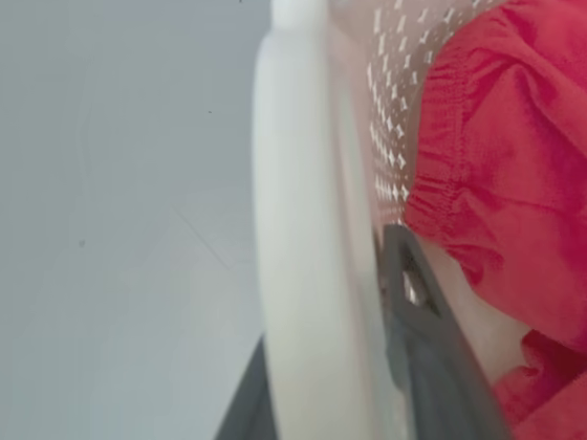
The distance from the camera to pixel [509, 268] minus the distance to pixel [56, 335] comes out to -0.085 metres.
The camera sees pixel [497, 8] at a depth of 0.150 metres.
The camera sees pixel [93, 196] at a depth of 0.235 metres.
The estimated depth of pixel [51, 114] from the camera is 0.237 metres.
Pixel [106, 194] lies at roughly 0.234 metres from the camera.
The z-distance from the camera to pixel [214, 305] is 0.228 metres.
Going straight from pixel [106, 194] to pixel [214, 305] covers 0.067 metres.
